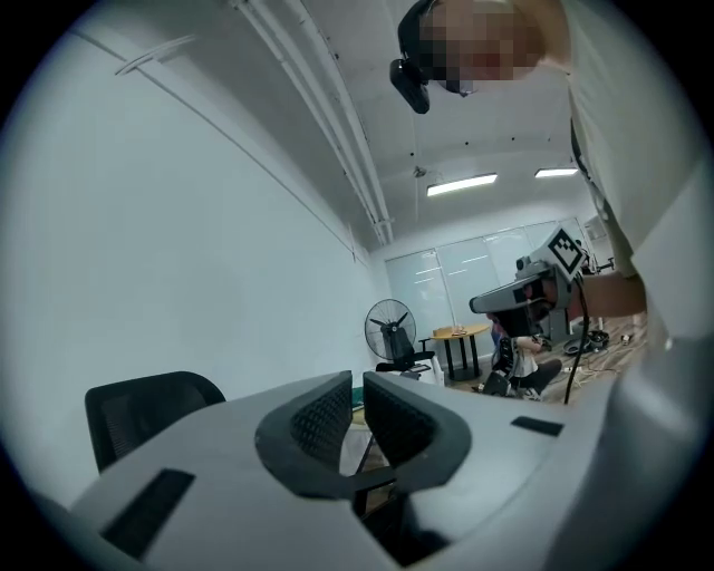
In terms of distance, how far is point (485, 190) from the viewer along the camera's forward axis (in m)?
3.156

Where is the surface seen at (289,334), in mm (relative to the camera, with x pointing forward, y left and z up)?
(795, 344, -248)

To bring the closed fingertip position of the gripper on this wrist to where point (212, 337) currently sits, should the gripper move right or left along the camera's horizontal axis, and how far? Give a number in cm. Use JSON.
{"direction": "left", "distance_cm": 47.4}

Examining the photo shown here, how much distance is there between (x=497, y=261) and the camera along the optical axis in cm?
287.8

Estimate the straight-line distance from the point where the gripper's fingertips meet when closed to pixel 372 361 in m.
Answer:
2.072

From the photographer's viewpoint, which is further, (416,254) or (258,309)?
(416,254)

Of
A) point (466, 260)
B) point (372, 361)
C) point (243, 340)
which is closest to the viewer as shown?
point (243, 340)

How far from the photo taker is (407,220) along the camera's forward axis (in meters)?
3.678

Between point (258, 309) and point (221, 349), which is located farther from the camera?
point (258, 309)

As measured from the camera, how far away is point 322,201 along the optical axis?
5.763ft

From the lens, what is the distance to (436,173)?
109.61 inches

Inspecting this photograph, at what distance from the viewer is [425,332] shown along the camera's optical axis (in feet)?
10.245

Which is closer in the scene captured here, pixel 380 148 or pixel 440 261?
pixel 380 148

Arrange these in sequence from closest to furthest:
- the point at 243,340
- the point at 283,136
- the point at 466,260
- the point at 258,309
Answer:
the point at 243,340, the point at 258,309, the point at 283,136, the point at 466,260

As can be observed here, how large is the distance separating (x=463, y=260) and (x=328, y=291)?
10.016ft

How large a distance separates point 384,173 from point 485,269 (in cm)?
276.6

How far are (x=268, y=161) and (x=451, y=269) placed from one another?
343.3 centimetres

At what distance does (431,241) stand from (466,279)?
3.602 ft

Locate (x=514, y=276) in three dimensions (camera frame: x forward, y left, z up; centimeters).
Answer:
(252.1, -299.4, 17.1)

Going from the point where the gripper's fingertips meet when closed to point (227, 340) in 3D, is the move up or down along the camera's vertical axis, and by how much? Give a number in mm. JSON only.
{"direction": "down", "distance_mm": 138}

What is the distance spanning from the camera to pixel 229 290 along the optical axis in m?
0.536

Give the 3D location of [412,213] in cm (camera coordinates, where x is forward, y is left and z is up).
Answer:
(366.3, -127.1, 167.6)

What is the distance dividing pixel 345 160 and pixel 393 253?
94.39 inches

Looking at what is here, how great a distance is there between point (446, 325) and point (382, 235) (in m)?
2.187

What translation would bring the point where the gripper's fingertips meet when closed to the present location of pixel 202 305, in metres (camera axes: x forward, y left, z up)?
(0.314, 0.505, -0.011)

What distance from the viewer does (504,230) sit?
2910 mm

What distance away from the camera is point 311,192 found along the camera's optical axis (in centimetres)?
151.2
